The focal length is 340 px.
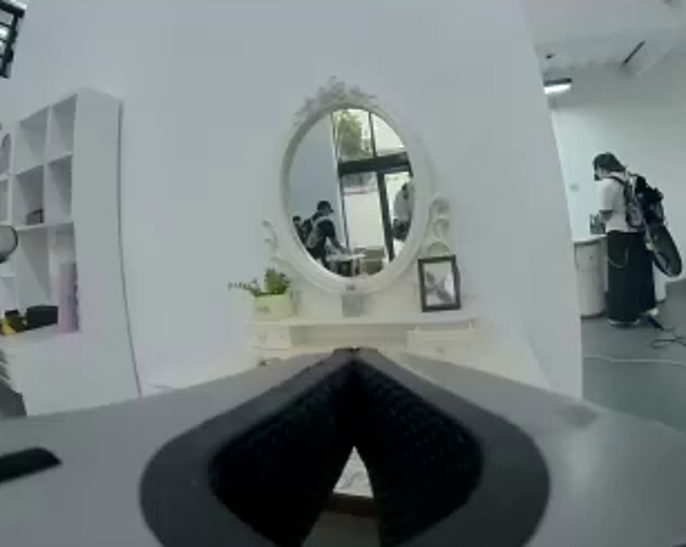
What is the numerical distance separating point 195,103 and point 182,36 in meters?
0.39

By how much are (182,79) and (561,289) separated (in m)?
1.71

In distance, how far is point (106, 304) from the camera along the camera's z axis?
1495 mm

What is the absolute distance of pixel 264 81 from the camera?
3.701 feet

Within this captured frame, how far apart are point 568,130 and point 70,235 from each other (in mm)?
4420

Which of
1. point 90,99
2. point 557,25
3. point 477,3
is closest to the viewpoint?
point 477,3

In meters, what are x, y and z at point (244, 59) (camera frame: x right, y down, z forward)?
(-0.408, -0.839, 1.145)

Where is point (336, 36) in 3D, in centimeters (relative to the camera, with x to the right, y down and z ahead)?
(-3.0, -83.3, 100.7)

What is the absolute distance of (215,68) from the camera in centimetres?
120.2

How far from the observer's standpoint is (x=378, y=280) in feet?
3.50

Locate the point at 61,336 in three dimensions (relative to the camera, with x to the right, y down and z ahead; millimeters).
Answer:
(-1247, 339, 1309)

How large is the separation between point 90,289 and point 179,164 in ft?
2.41

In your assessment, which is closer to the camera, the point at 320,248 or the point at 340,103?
the point at 340,103

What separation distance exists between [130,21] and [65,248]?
4.215 ft

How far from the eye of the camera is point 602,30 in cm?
185.4

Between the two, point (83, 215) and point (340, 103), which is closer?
point (340, 103)

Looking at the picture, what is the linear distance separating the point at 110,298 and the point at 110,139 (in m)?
0.79

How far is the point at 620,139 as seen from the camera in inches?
113.37

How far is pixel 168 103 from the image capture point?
1324mm

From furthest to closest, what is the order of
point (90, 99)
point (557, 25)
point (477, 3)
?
1. point (557, 25)
2. point (90, 99)
3. point (477, 3)

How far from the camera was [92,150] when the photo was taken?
134.9 cm

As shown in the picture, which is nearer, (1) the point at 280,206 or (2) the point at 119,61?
(1) the point at 280,206

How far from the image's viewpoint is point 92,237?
140.7 centimetres
